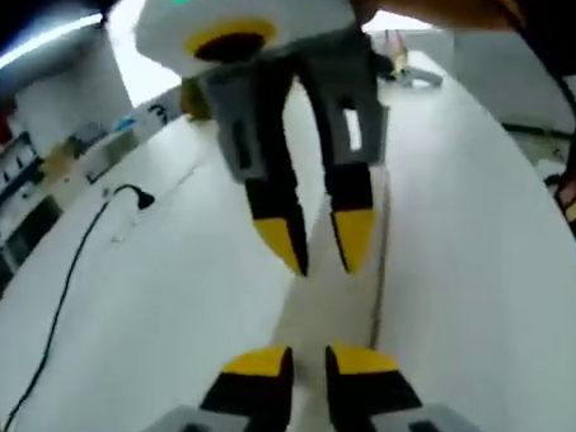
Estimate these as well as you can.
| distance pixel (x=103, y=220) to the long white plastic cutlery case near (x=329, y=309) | 0.52 m |
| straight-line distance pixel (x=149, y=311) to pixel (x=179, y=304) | 0.04 m |
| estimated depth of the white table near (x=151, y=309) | 0.23 m |
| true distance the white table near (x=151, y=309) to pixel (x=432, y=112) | 0.55 m |
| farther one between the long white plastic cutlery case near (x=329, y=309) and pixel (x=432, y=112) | pixel (x=432, y=112) |
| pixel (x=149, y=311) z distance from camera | 0.23 m |
